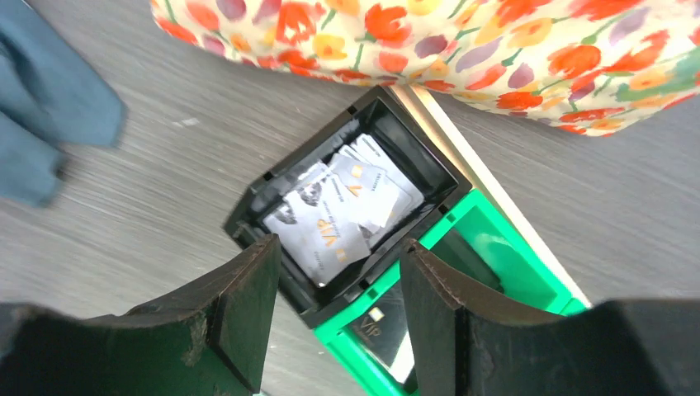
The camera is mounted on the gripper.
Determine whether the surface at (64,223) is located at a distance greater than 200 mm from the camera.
Yes
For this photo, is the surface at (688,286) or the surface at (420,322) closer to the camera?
The surface at (420,322)
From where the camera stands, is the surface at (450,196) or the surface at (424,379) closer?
The surface at (424,379)
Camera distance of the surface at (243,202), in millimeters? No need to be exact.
288 mm
